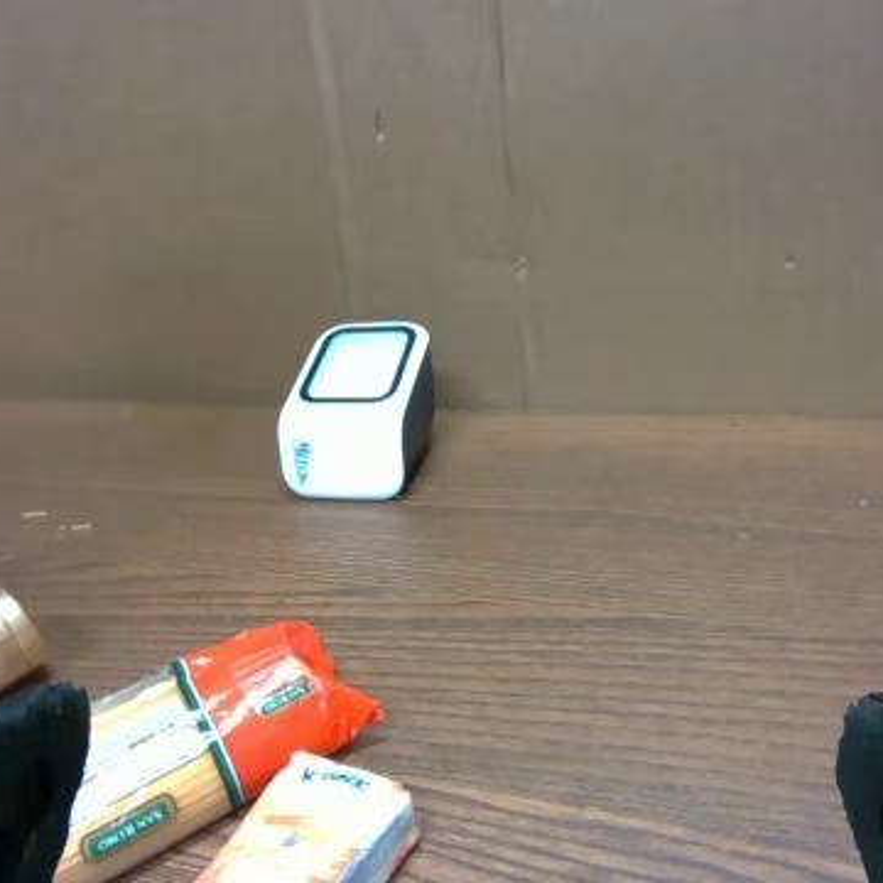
Q: Give me the side offset to the spaghetti bag at (202,732), measured from the fingertips.
A: left 4.1 in
Q: Along the direction of approach, how far does the spaghetti bag at (202,732) lie ahead of the tips?
A: 6.5 in
Q: Which way should I jog the tool to line it up with the orange-and-white tissue pack, left or right?
A: left
Q: Which way, up or down in its own camera frame, should the end effector shift to point directly at the orange-and-white tissue pack?
A: down
Q: remaining gripper advance to the orange-and-white tissue pack?
A: 4.7 in
